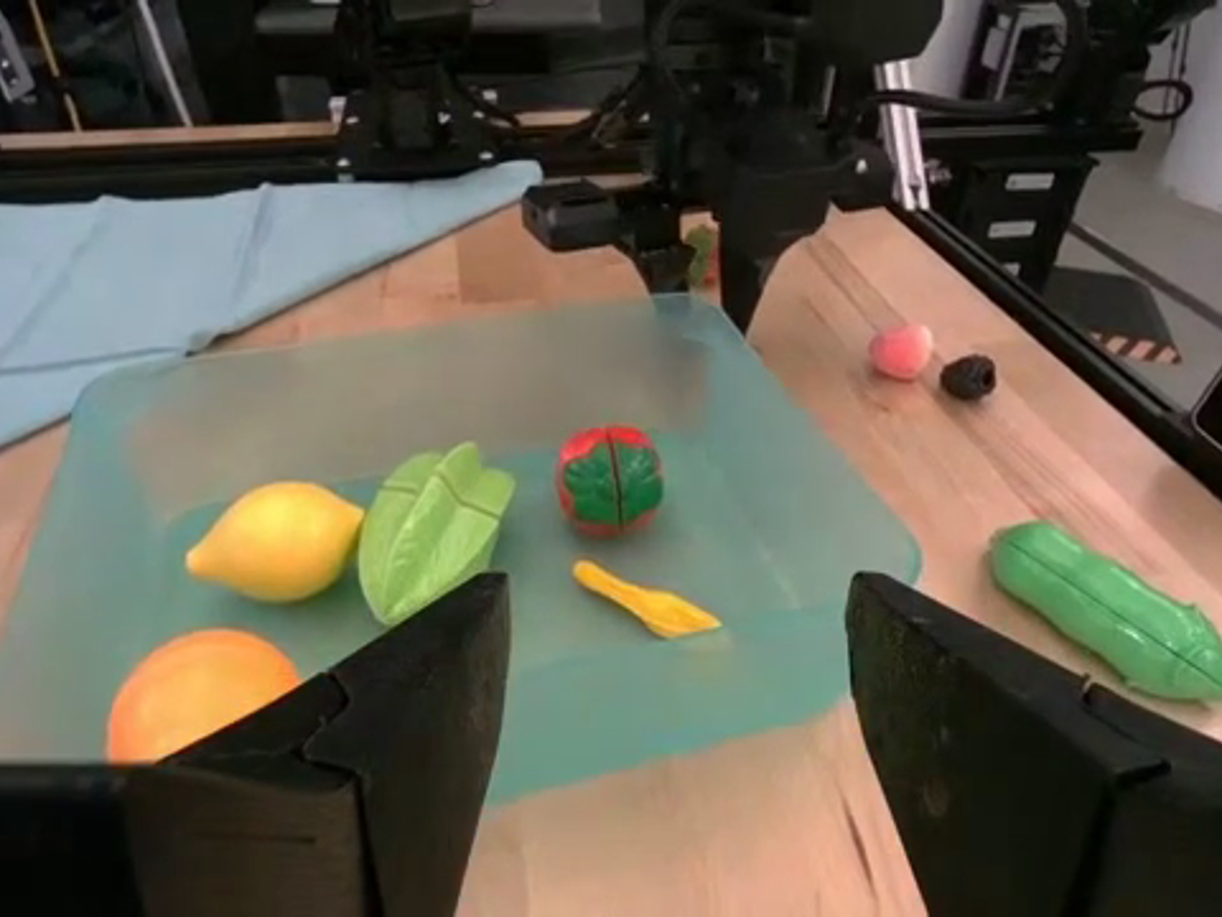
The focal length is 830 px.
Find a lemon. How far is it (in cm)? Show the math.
Location: (276, 541)
Endpoints: (220, 517), (346, 565)
Apparent size = sqrt((346 - 220)^2 + (565 - 517)^2) = 135 px
True size: about 4.7 cm
Distance = focal length * true size / apparent size = 830 * 4.7 / 135 = 28.9 cm
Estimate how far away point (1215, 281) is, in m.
2.486
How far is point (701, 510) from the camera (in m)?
0.354
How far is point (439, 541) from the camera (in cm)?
29.3
